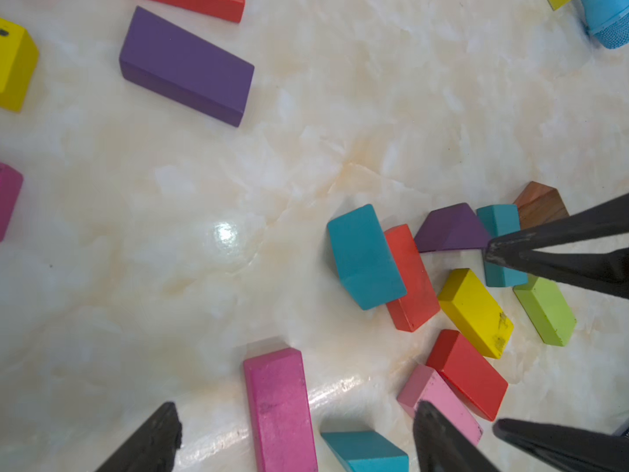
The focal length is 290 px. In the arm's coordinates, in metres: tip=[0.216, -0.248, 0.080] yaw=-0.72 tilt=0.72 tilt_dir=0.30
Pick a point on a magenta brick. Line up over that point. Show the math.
Magenta brick: at (280, 420)
Where the gripper would land: (252, 376)
Error right in the image ≈ 0.013 m
Error up in the image ≈ -0.021 m
Image right, in the arm's axes = (cos(yaw), sin(yaw)) = (cos(-0.72), sin(-0.72)) = (0.752, -0.659)
Image up, in the arm's axes = (-sin(yaw), cos(yaw)) = (0.659, 0.752)
Move = error right × image right + error up × image up = 0.013 × (0.752, -0.659) + (-0.021) × (0.659, 0.752) = (-0.004, -0.024) m
Target = tip + move = (0.216, -0.248) + (-0.004, -0.024) = (0.212, -0.272) m
Length of the move = √((-0.004)² + (-0.024)²) = 0.024 m
Lined up before the move (within 0.02 m)? 0.024 ≥ 0.02, so no
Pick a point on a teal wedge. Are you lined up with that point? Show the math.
Teal wedge: at (373, 466)
Where the gripper would land: (252, 376)
Error right in the image ≈ 0.057 m
Error up in the image ≈ -0.043 m
Image right, in the arm's axes = (cos(yaw), sin(yaw)) = (cos(-0.72), sin(-0.72)) = (0.752, -0.659)
Image up, in the arm's axes = (-sin(yaw), cos(yaw)) = (0.659, 0.752)
Move = error right × image right + error up × image up = 0.057 × (0.752, -0.659) + (-0.043) × (0.659, 0.752) = (0.015, -0.070) m
Target = tip + move = (0.216, -0.248) + (0.015, -0.070) = (0.231, -0.318) m
Length of the move = √(0.015² + (-0.070)²) = 0.072 m
Lined up (within 0.02 m)? 0.072 ≥ 0.02, so no
